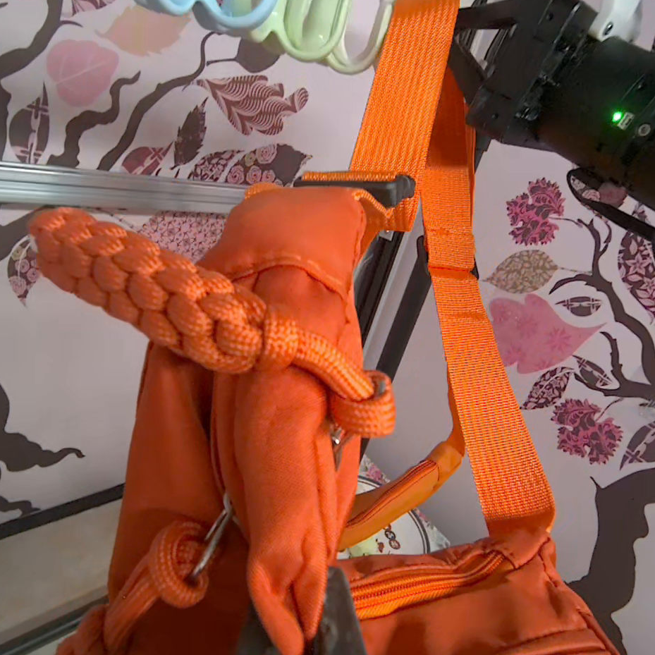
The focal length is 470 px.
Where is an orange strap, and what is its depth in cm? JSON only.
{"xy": [413, 134], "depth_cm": 27.6}
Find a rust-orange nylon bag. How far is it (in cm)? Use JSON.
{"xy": [258, 348], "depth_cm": 8.6}
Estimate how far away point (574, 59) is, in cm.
24.2
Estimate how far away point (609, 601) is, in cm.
65.9
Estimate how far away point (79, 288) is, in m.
0.09
